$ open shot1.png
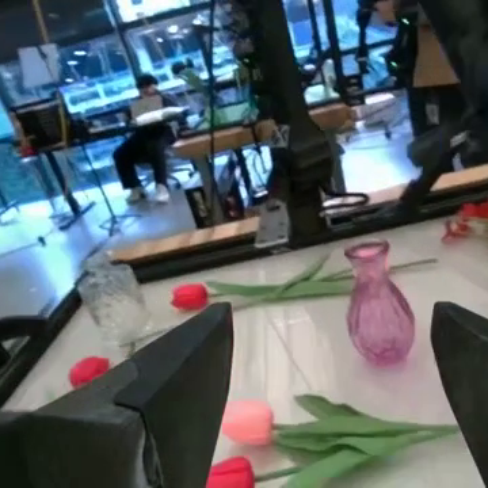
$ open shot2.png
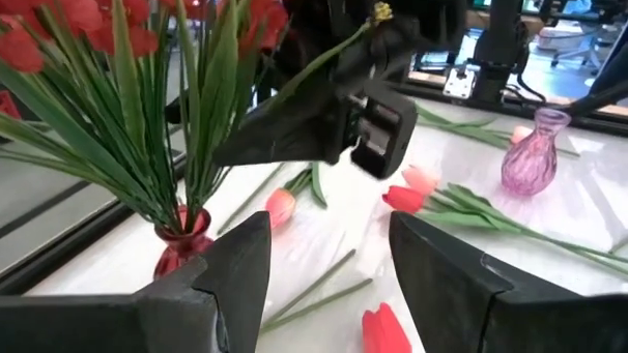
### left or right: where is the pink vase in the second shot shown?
Right.

